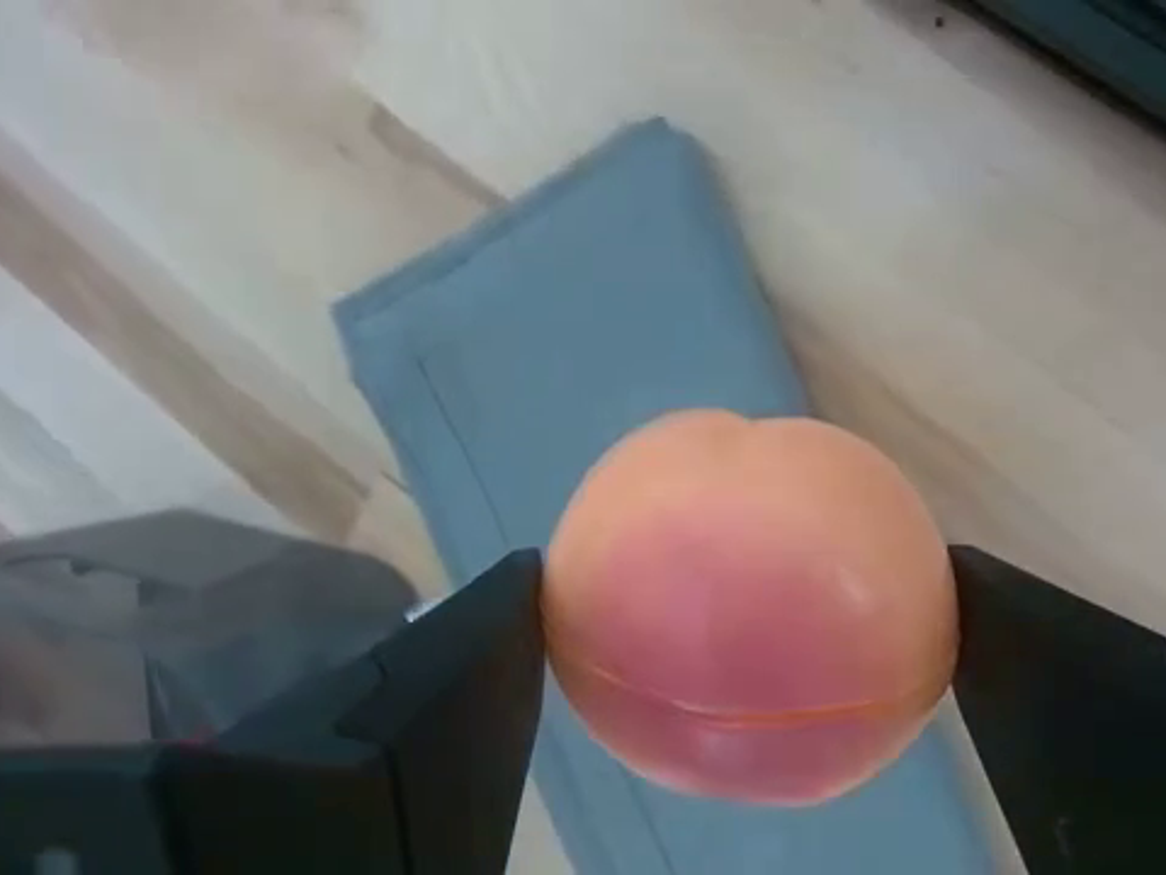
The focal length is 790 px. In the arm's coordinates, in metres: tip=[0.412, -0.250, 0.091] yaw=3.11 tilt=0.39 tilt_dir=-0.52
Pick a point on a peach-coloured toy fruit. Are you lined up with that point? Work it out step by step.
Peach-coloured toy fruit: pixel (754, 638)
Going straight down, the gripper lands at: (744, 574)
Gap right in the image ≈ 0.008 m
Gap up in the image ≈ 0.003 m
Image right, in the arm's axes = (cos(yaw), sin(yaw)) = (cos(3.11), sin(3.11)) = (-1.000, 0.032)
Image up, in the arm's axes = (-sin(yaw), cos(yaw)) = (-0.032, -1.000)
Move = gap right × image right + gap up × image up = 0.008 × (-1.000, 0.032) + 0.003 × (-0.032, -1.000) = (-0.008, -0.003) m
New position = tip + move = (0.412, -0.250) + (-0.008, -0.003) = (0.404, -0.253) m
Length of the move = √((-0.008)² + (-0.003)²) = 0.009 m
Lined up (within 0.02 m)? 0.009 < 0.02, so yes
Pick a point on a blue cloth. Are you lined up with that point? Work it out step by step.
Blue cloth: pixel (593, 365)
Going straight down, the gripper lands at: (744, 574)
Gap right in the image ≈ -0.061 m
Gap up in the image ≈ 0.020 m
Image right, in the arm's axes = (cos(yaw), sin(yaw)) = (cos(3.11), sin(3.11)) = (-1.000, 0.032)
Image up, in the arm's axes = (-sin(yaw), cos(yaw)) = (-0.032, -1.000)
Move = gap right × image right + gap up × image up = -0.061 × (-1.000, 0.032) + 0.020 × (-0.032, -1.000) = (0.060, -0.022) m
New position = tip + move = (0.412, -0.250) + (0.060, -0.022) = (0.472, -0.272) m
Length of the move = √(0.060² + (-0.022)²) = 0.064 m
Lined up (within 0.02 m)? 0.064 ≥ 0.02, so no
